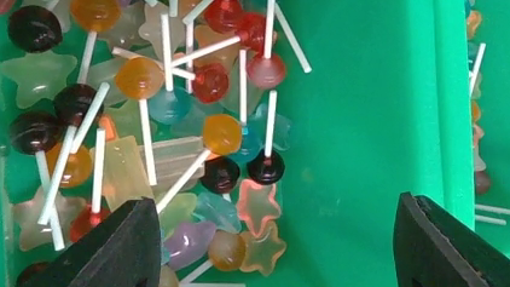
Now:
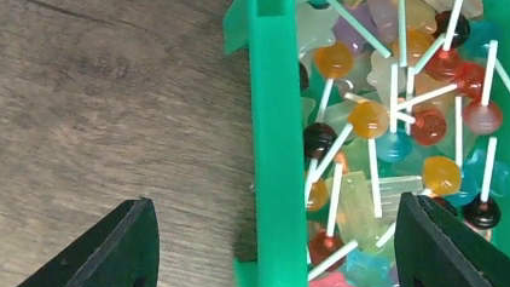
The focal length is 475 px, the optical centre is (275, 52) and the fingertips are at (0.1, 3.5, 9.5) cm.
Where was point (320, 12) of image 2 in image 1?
out of view
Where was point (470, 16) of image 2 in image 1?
out of view
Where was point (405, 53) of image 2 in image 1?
[176, 2]
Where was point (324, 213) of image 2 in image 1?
[88, 187]
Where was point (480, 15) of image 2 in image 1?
out of view
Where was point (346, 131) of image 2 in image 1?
[102, 91]
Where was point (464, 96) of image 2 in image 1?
[248, 49]
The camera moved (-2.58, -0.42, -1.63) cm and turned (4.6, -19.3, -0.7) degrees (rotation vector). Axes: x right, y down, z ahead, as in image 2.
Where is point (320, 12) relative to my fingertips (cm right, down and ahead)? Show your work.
Match in image 1: out of view, so can't triangulate
Estimated depth ~ 17.4 cm
Right of the camera = (x - centre x) * depth / focal length = (320 - 275) * 17.4 / 475 = 1.6 cm
Down from the camera = (y - centre y) * depth / focal length = (12 - 52) * 17.4 / 475 = -1.5 cm
From the fingertips = (right, down, depth) - fingertips = (1.6, -1.5, 17.4) - (0.1, 3.5, 9.5) = (1.5, -5.0, 7.9) cm
Would closing now pinch that exact spot? no
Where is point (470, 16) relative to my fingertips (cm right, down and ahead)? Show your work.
Match in image 1: out of view, so can't triangulate
Estimated depth ~ 18.7 cm
Right of the camera = (x - centre x) * depth / focal length = (470 - 275) * 18.7 / 475 = 7.7 cm
Down from the camera = (y - centre y) * depth / focal length = (16 - 52) * 18.7 / 475 = -1.4 cm
From the fingertips = (right, down, depth) - fingertips = (7.7, -1.4, 18.7) - (0.1, 3.5, 9.5) = (7.6, -4.9, 9.2) cm
Would closing now pinch that exact spot? no
